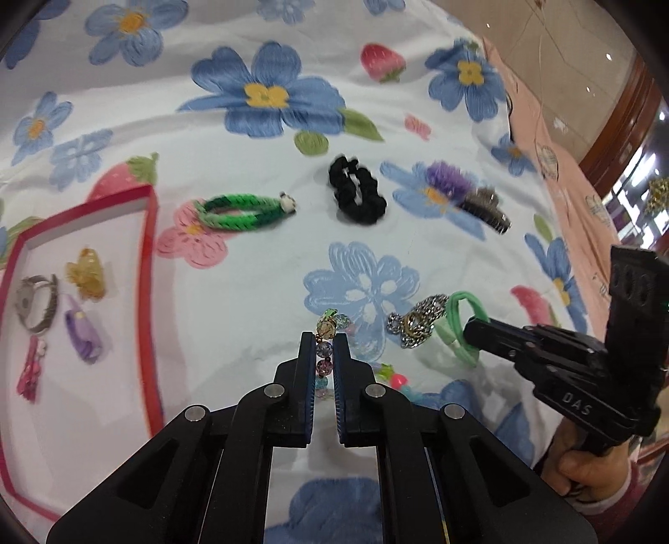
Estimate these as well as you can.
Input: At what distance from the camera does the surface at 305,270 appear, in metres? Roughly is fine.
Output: The depth is 0.21 metres.
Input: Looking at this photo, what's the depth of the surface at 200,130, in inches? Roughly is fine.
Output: Somewhere near 11 inches.
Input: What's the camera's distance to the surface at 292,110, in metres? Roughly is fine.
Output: About 0.33 metres from the camera.
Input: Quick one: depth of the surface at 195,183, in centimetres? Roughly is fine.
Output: The camera is 23 centimetres from the surface at 195,183.
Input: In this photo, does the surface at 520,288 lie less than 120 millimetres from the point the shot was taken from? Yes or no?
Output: no
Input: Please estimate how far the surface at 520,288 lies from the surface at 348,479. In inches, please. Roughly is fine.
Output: ~12 inches
